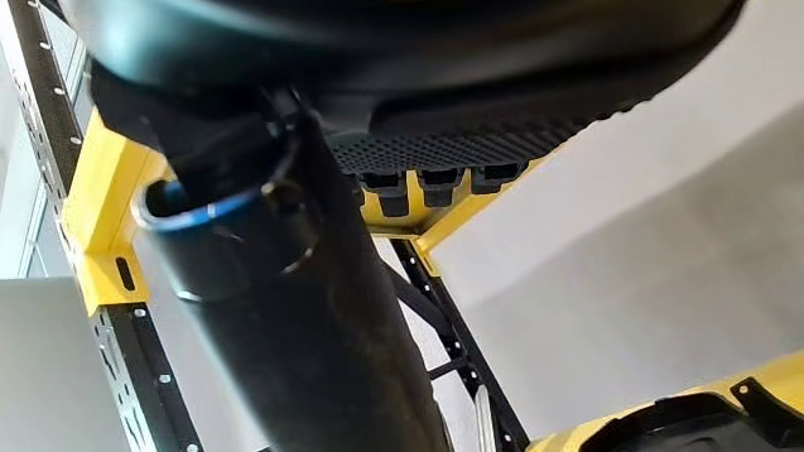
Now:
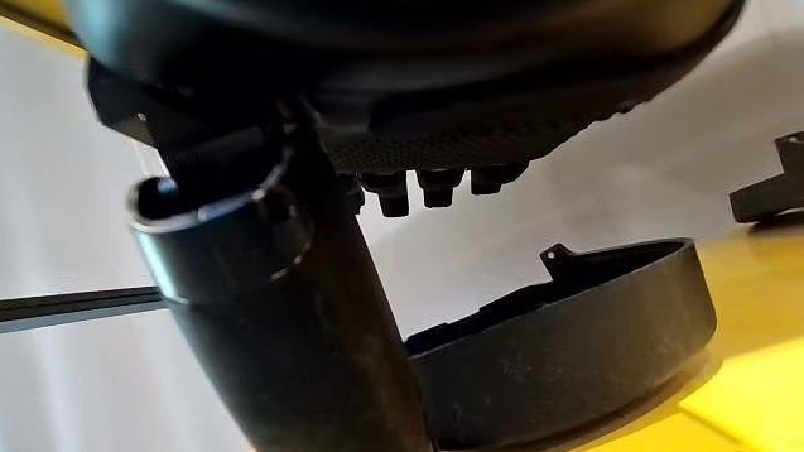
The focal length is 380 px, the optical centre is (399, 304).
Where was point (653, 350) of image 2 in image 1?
out of view
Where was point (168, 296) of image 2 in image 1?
on the gripper
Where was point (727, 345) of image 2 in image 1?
out of view
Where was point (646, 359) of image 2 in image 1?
out of view
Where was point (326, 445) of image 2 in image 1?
on the gripper
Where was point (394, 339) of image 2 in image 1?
on the gripper
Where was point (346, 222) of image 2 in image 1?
on the gripper
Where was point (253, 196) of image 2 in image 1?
on the gripper
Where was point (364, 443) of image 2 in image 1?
on the gripper
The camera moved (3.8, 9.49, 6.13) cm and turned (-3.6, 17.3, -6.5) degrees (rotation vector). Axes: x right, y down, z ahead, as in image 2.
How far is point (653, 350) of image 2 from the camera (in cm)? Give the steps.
In image 1: out of view, so can't triangulate
Depth ≈ 11.0 cm
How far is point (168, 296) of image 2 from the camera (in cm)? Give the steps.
In image 1: it moves with the camera, so can't triangulate
Depth ≈ 5.4 cm
